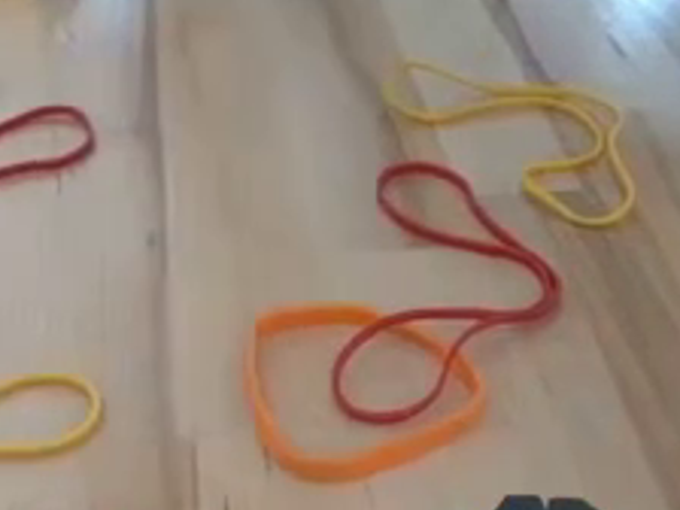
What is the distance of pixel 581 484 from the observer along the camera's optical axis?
225 millimetres

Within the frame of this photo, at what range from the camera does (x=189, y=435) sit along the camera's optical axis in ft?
0.780

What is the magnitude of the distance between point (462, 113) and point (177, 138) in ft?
0.329

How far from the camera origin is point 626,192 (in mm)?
321

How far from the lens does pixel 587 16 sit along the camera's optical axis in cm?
43.3

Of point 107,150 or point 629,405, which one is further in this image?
point 107,150

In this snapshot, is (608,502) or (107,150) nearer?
(608,502)

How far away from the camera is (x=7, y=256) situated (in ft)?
0.955

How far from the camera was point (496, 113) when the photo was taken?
1.193ft

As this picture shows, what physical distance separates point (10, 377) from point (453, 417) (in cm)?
11.0

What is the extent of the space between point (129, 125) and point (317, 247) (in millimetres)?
90

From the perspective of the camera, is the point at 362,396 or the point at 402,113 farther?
the point at 402,113

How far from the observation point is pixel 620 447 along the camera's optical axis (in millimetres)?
234

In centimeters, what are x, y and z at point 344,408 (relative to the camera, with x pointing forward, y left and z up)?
(24.3, -0.2, -3.8)

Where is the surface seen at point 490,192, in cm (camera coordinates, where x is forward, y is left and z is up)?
(32.2, -5.0, 2.0)

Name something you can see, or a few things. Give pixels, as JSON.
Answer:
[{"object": "orange band", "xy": [362, 387]}]

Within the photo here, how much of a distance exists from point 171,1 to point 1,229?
0.521 ft

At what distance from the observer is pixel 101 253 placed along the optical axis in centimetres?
29.3
